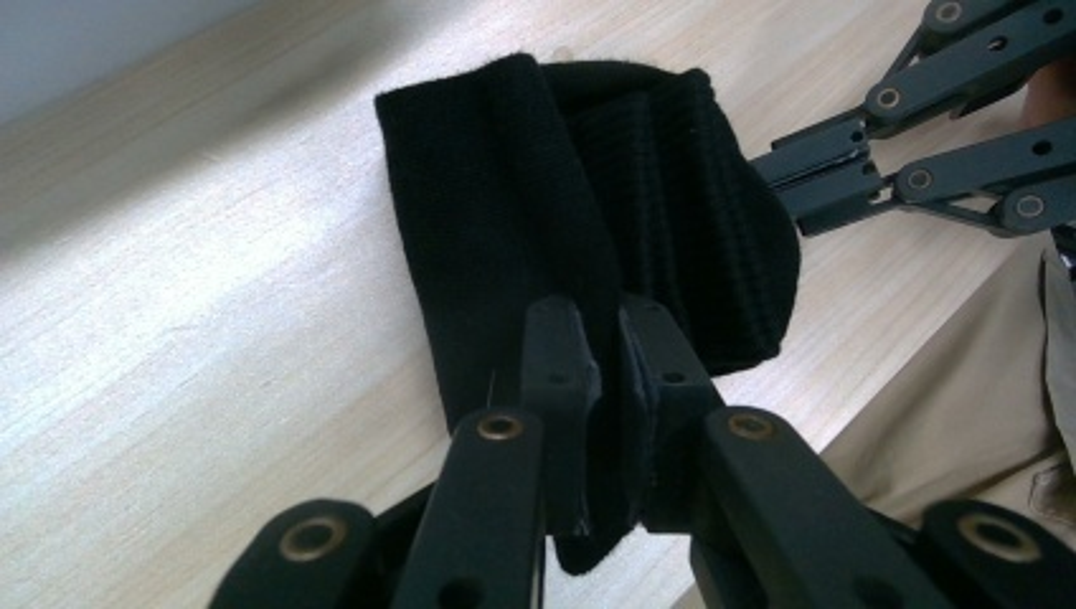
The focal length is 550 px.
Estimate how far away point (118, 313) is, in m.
0.130
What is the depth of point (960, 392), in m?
0.293
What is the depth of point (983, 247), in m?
0.208
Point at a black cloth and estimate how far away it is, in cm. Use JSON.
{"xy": [579, 191], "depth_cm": 10.3}
